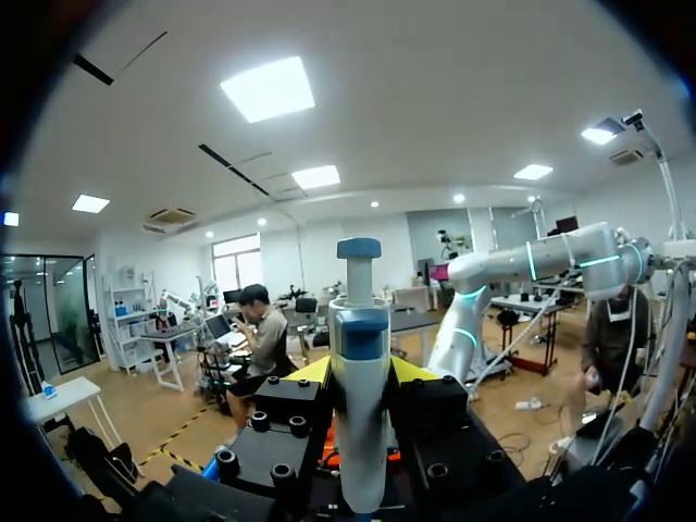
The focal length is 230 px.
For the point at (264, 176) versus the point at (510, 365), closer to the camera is the point at (510, 365).
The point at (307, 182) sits 10.1 ft from the camera.
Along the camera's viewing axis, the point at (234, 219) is 12.5 ft out.
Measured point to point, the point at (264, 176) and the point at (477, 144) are 9.2 ft apart.
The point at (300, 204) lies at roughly 13.0 ft from the camera.
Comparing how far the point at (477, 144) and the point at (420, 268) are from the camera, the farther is the point at (420, 268).
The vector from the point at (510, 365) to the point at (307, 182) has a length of 11.4 ft.
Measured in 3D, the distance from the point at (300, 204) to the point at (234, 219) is 4.3 ft.
